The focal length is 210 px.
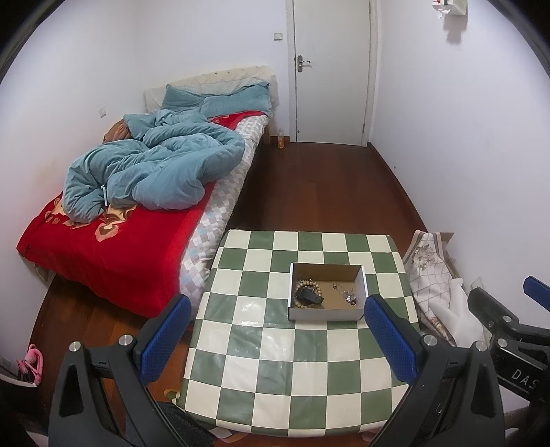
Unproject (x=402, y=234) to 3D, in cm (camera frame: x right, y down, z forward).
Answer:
(85.8, 0.8, 126.0)

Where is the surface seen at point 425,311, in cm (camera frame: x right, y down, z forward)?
(62.2, 32.6, 67.8)

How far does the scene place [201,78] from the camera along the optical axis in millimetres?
1725

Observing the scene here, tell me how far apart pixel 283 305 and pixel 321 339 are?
0.128 meters

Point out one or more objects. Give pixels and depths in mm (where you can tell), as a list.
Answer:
- green-and-white checked table [275, 371]: 383 mm
- blue quilt [151, 172]: 699 mm
- shallow white cardboard box [325, 314]: 433 mm
- red blanket [102, 248]: 575 mm
- wooden bead bracelet [299, 284]

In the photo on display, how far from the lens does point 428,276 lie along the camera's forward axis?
0.757 meters

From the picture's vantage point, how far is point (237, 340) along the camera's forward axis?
43.7 cm

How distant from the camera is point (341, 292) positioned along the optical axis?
1.686ft

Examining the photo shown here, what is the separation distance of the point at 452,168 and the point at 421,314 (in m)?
0.811

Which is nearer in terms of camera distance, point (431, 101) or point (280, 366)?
point (280, 366)

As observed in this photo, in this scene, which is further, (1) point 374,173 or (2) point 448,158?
(1) point 374,173

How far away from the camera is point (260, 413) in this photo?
314mm

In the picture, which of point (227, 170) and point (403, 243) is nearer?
point (227, 170)

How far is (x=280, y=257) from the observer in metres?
0.607

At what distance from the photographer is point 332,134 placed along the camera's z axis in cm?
220.5

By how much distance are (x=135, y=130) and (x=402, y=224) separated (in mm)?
1983

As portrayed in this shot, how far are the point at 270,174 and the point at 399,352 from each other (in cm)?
183.2

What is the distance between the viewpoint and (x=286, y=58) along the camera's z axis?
1.595 m
